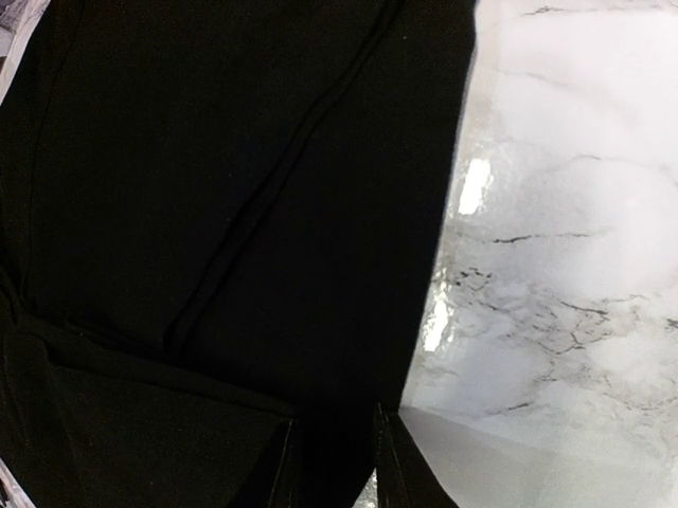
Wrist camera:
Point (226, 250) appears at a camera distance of 0.114 metres.
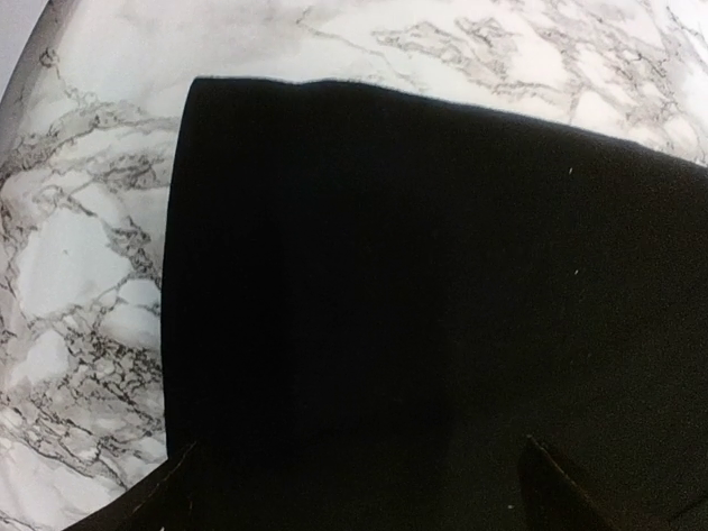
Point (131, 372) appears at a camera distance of 0.125 metres.
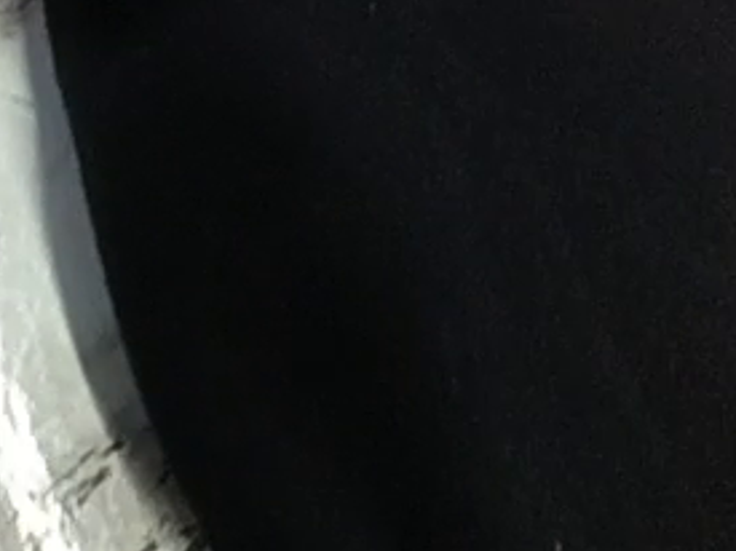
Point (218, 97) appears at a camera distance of 0.104 metres.
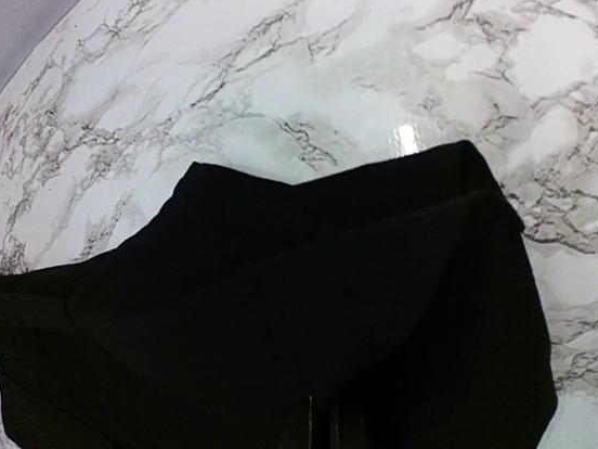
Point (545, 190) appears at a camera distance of 0.138 metres.
